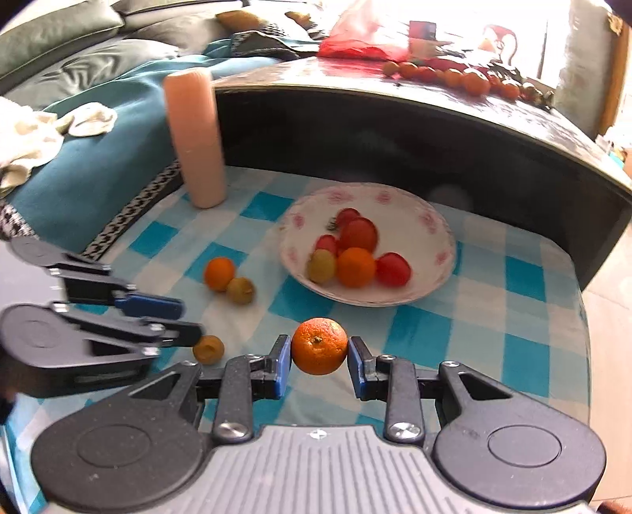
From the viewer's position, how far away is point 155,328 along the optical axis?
16.4 centimetres

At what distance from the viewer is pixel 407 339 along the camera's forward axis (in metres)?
0.238

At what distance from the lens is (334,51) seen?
0.575 m

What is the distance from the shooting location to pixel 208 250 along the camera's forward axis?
0.316 metres

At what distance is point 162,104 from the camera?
1.068 feet

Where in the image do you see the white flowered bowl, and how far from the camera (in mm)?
[395,198], 328 mm

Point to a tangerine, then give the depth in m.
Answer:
[319, 344], 0.131 m

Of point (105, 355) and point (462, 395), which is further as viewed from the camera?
point (105, 355)

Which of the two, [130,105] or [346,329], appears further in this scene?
[130,105]

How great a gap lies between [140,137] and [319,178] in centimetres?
25.6

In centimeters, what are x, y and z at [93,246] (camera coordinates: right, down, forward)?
(-27.7, -3.5, 28.6)

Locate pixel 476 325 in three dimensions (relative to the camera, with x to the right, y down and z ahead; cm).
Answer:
(14.5, 4.6, 23.9)

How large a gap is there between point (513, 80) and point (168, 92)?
26.30 inches

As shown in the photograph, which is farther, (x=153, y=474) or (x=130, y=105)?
(x=130, y=105)

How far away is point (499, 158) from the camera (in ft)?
0.860

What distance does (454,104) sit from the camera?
0.856ft

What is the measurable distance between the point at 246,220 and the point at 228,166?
0.522ft

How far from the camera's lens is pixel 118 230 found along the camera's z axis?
0.322 metres

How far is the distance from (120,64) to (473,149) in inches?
35.42
